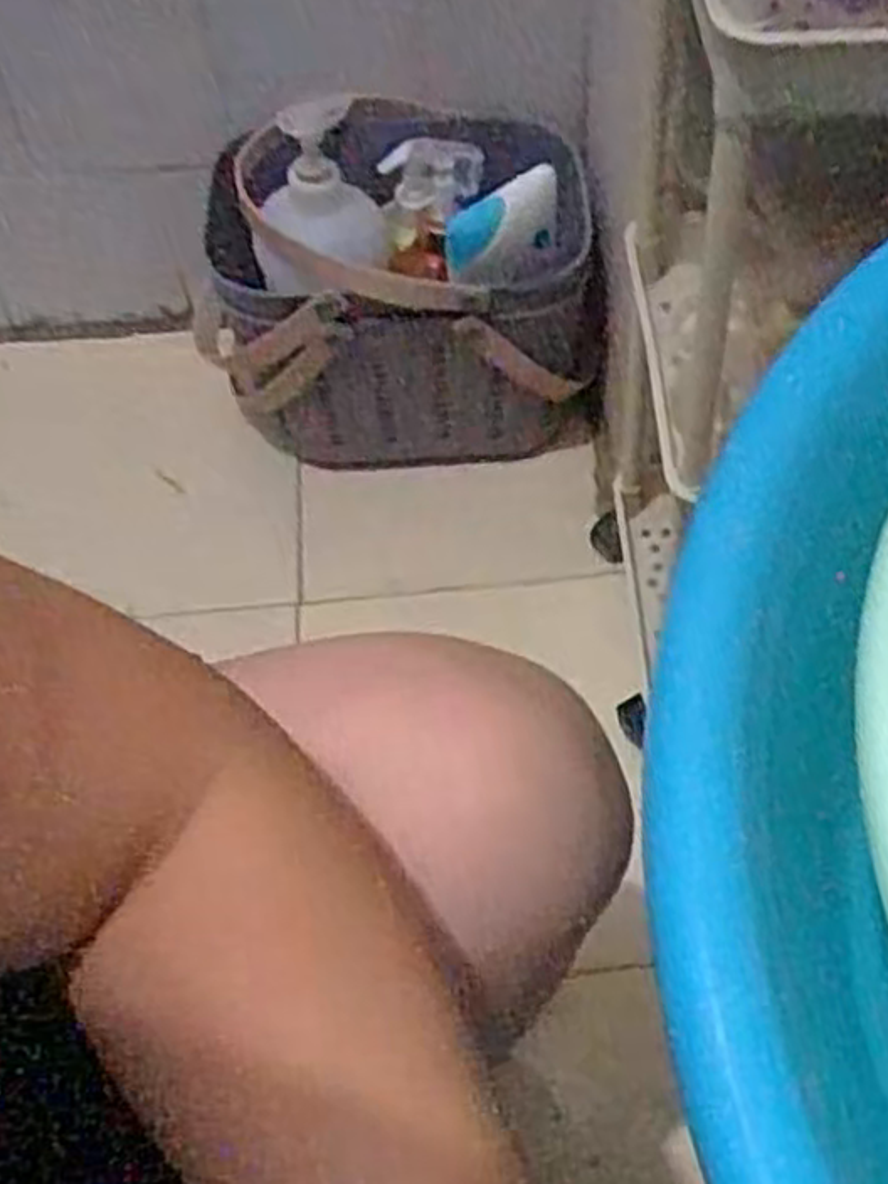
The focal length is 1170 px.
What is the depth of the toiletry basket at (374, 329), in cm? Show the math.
Opposite edges: (192, 298), (605, 298)
Actual size ~ 31.4 cm
Apparent size = 605 - 192 = 413 px
Depth = focal length * actual size / apparent size = 1170 * 31.4 / 413 = 89.0 cm
